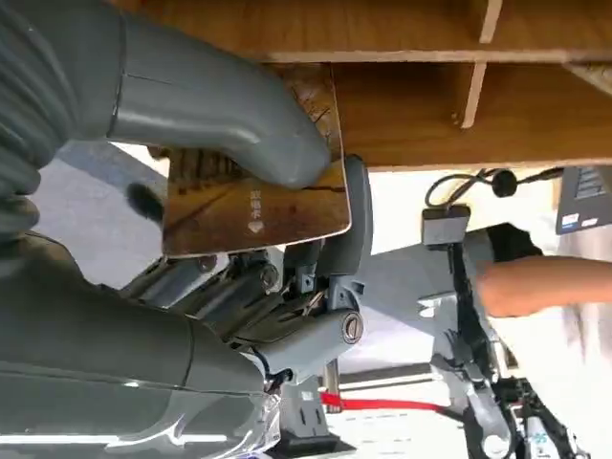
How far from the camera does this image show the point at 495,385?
1838mm

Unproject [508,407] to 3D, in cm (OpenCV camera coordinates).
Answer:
(92.3, 81.5, 183.0)

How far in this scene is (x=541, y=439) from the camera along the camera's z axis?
12.776ft

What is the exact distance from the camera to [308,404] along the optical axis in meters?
1.373

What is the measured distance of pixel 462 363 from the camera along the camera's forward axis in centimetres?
182.2

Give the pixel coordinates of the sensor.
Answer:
(446,227)

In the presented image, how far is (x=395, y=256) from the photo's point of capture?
2781mm

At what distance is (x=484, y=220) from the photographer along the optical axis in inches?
19.94

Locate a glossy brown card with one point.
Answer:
(253, 205)

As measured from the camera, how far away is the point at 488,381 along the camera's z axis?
5.827 feet

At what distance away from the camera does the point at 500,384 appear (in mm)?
1863

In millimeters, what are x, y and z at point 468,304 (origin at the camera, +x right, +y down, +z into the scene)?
(813, 377, 2032)
